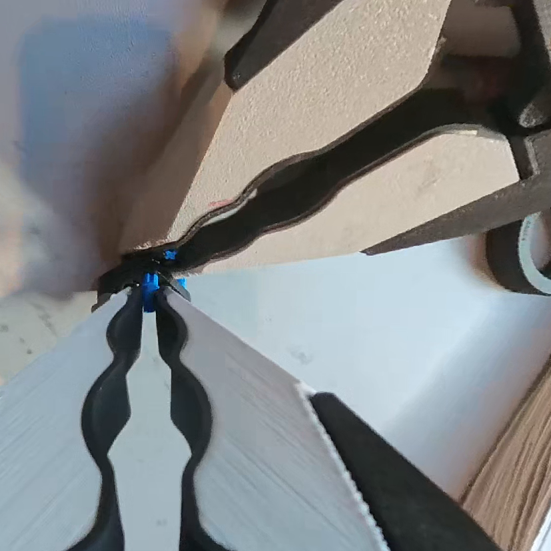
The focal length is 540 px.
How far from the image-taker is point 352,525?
2.88 inches

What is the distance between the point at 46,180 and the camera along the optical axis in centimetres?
15.7

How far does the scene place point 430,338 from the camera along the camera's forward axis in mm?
227

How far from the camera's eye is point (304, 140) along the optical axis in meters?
0.131

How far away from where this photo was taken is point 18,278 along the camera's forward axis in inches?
6.03

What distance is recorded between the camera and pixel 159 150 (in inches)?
6.81

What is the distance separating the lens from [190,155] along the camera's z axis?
13.3 cm

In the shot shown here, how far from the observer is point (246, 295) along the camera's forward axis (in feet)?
0.623

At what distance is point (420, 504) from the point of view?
0.079 m
